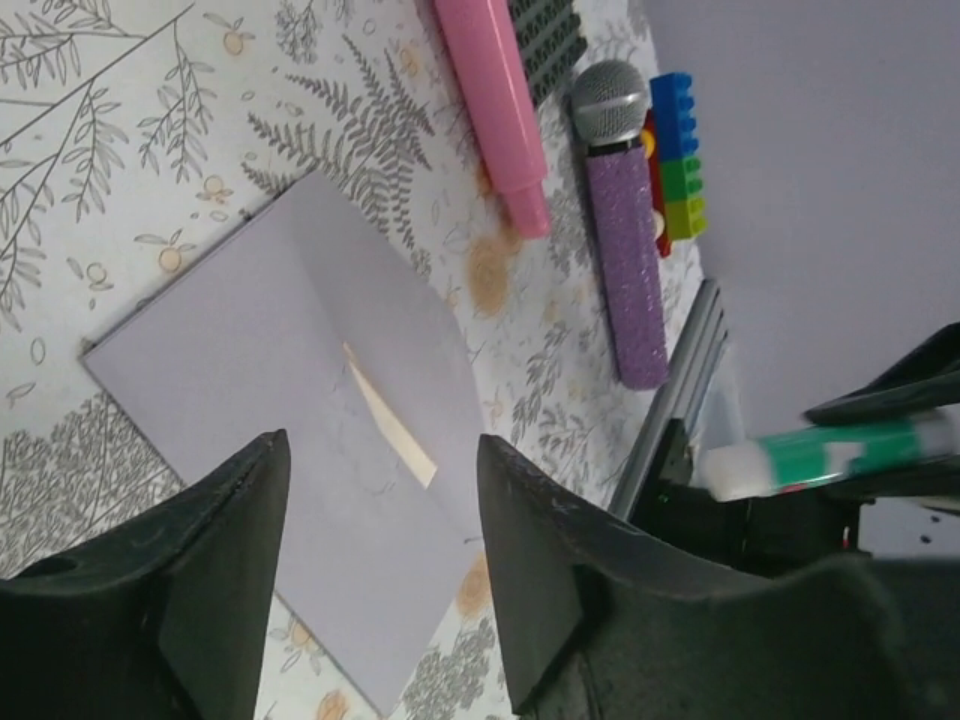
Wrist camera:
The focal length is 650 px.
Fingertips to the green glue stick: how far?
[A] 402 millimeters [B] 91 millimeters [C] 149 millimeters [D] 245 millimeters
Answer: [C]
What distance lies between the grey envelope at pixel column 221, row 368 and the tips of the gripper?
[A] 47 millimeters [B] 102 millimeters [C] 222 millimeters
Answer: [B]
